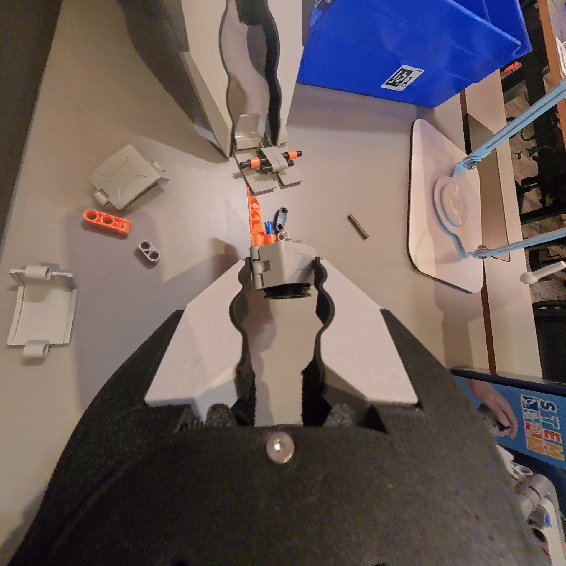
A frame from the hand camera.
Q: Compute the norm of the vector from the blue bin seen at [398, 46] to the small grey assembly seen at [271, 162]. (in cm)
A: 17.2 centimeters
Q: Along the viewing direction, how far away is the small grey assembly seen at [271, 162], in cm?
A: 19.7 centimeters
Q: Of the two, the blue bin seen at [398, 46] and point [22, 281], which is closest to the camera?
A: point [22, 281]
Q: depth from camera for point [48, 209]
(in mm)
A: 138 millimeters
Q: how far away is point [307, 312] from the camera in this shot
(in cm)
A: 21.1 centimeters
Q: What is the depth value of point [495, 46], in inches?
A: 10.0 inches
